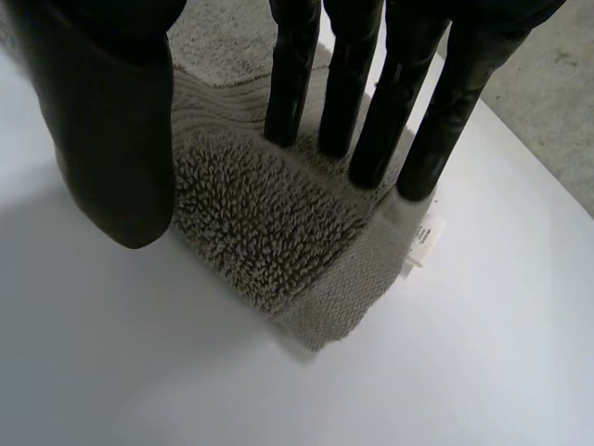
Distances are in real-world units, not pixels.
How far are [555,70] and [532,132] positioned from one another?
0.088 metres

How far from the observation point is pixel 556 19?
486 mm

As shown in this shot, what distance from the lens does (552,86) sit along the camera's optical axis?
516mm

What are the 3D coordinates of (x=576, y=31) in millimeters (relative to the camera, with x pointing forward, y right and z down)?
(480, 375, -250)

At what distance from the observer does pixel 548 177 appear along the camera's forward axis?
0.536 meters

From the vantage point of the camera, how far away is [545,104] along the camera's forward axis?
0.529 m

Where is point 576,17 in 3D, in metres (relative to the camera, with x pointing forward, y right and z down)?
(0.475, 0.370, -0.265)

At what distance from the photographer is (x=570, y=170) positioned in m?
0.544

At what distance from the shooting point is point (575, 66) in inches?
19.45

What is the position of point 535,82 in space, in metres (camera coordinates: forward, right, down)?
(0.524, 0.349, -0.199)

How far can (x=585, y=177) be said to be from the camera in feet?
1.764

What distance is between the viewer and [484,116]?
1.729ft

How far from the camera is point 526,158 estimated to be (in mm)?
521
